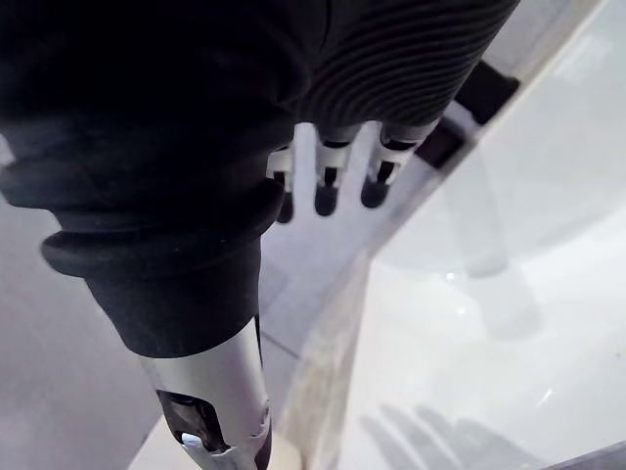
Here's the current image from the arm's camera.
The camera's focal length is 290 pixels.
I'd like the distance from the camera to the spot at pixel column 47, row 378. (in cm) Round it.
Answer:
67
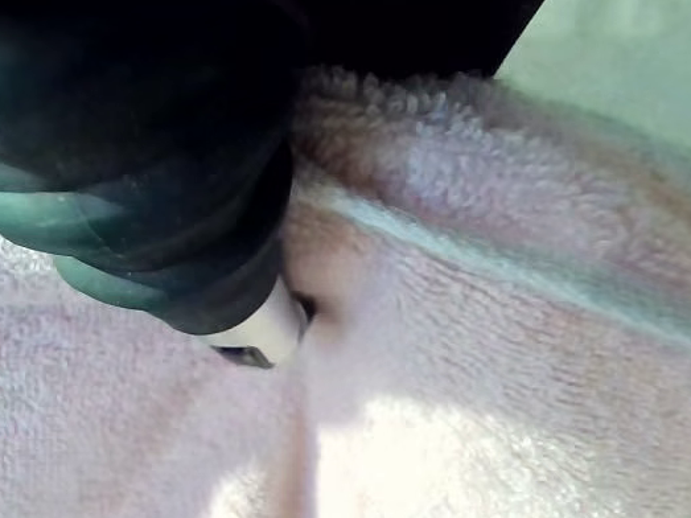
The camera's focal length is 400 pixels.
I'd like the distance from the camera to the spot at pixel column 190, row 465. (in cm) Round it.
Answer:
11
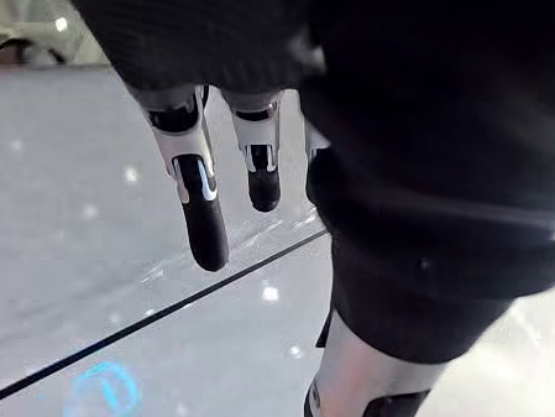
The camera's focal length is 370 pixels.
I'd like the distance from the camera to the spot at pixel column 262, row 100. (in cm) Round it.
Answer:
14
